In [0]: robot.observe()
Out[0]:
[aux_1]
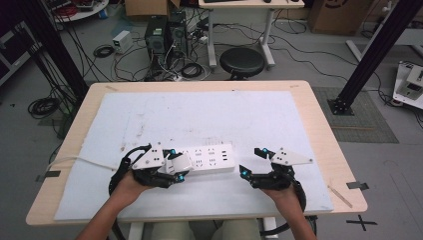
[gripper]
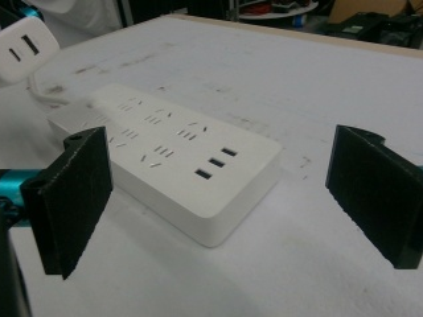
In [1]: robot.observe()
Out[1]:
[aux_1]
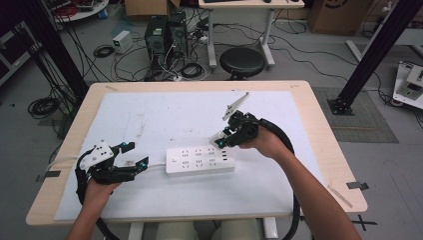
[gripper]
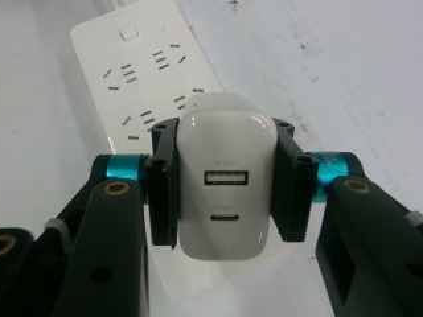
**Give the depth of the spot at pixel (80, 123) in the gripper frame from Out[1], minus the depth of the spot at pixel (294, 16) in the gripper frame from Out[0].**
-2656 millimetres

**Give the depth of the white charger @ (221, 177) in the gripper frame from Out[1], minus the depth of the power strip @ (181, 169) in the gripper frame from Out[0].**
-98 millimetres

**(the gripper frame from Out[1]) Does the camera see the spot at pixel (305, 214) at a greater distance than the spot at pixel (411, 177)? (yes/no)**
no

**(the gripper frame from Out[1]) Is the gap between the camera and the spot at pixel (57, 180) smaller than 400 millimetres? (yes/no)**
yes

